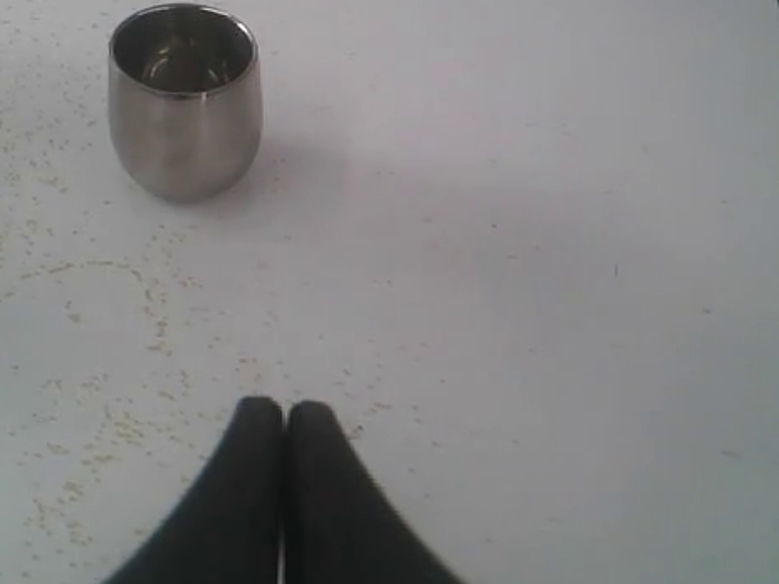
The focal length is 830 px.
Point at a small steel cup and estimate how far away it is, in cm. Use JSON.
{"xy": [183, 74], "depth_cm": 40.7}
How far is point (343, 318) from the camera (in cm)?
37.5
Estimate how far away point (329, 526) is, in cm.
8.3
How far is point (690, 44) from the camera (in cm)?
52.1
